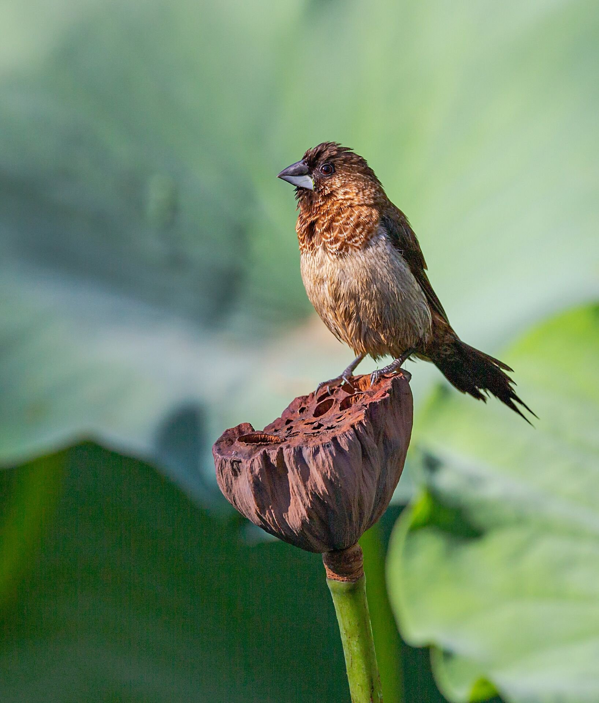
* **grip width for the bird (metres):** 0.037
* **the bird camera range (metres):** 0.365
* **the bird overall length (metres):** 0.108
